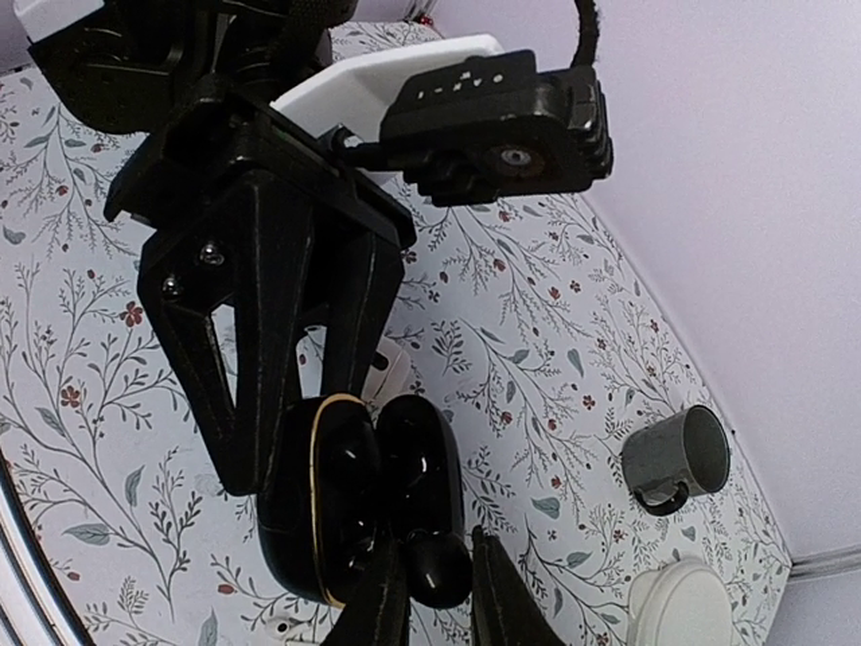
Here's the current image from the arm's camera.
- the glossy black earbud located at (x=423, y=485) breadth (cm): 1.9
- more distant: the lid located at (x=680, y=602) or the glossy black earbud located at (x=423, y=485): lid
